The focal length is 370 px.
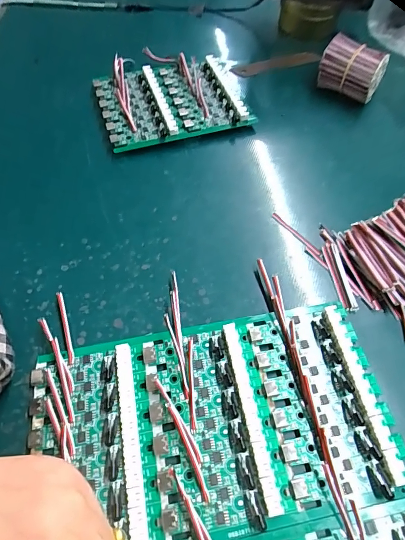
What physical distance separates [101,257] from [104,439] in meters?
0.116

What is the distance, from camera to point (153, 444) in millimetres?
190

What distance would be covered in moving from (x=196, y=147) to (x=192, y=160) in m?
0.017

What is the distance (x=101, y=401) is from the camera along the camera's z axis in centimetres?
20.3

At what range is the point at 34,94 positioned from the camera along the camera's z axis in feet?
1.197

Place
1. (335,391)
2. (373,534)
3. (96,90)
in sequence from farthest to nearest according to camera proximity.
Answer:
(96,90) → (335,391) → (373,534)

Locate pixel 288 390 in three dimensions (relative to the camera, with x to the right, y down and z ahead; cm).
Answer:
(4.8, 6.7, 20.4)

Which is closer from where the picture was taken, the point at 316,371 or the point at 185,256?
the point at 316,371

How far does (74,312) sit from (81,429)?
0.236 ft

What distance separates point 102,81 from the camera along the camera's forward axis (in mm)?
337

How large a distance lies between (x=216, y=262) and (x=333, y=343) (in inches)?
3.60

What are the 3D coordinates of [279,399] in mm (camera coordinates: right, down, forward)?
(42, 71, 202)

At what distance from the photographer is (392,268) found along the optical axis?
234 millimetres

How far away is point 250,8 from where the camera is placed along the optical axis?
0.427m

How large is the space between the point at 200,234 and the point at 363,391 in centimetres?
14.3

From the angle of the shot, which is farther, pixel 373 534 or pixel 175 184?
pixel 175 184

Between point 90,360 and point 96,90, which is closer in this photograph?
point 90,360

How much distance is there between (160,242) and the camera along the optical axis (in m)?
0.259

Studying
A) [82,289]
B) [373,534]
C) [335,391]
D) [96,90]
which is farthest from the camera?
[96,90]

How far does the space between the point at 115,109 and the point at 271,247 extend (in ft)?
0.628

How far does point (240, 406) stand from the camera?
198mm

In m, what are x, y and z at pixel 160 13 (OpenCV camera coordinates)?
(-0.051, -0.309, 0.443)

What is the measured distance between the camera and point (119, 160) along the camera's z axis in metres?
0.303
